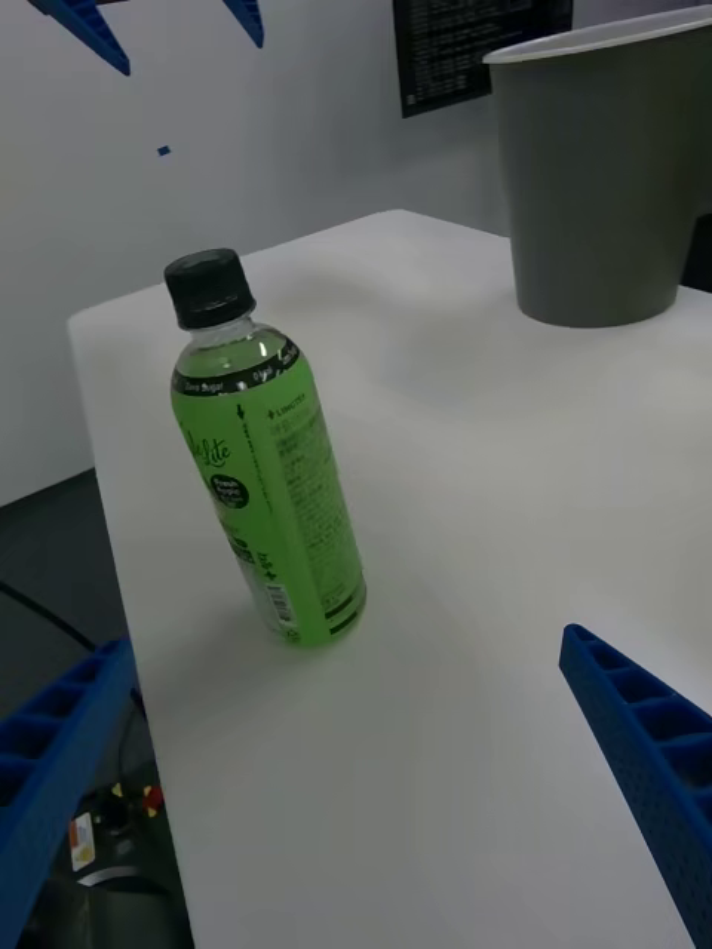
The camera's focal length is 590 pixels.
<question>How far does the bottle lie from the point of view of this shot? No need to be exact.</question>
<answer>Depth: 233mm.</answer>
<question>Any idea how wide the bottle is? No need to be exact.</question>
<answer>The bottle: about 58mm.</answer>
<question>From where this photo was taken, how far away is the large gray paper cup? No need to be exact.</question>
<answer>The camera is 461mm from the large gray paper cup.</answer>
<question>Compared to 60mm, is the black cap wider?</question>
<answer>no</answer>
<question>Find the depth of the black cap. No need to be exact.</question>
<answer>The camera is 219mm from the black cap.</answer>
